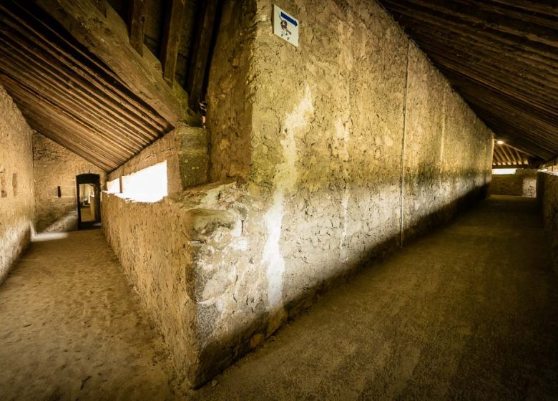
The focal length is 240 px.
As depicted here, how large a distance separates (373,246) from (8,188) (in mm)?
7856

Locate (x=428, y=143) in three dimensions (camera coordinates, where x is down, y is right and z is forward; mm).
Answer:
(-1129, 2960, 4727)

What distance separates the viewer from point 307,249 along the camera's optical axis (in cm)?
247

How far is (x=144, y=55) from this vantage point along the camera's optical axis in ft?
7.11

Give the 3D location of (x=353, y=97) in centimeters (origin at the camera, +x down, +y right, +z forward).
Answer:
(-124, 90, 288)

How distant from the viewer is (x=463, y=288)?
2.69 m

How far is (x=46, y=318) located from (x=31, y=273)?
2.62m

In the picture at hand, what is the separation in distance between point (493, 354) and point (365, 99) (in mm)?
2809

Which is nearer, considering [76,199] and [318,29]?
[318,29]

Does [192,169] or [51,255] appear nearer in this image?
[192,169]

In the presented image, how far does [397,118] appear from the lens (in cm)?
373

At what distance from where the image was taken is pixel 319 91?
2.45 m

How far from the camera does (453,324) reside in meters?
2.12

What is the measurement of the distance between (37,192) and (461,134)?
14311mm

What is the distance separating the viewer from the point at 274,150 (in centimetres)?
210

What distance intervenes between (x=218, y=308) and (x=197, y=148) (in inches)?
62.9

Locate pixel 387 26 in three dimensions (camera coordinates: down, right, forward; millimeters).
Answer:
(-2489, 1548, 3402)

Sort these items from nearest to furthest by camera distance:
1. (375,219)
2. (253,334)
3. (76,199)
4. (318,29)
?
(253,334)
(318,29)
(375,219)
(76,199)

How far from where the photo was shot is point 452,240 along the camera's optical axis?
4406mm

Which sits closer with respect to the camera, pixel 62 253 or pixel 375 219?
pixel 375 219

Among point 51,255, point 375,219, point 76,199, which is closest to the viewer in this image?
point 375,219

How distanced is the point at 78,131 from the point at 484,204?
12.4 m

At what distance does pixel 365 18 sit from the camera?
2990 millimetres
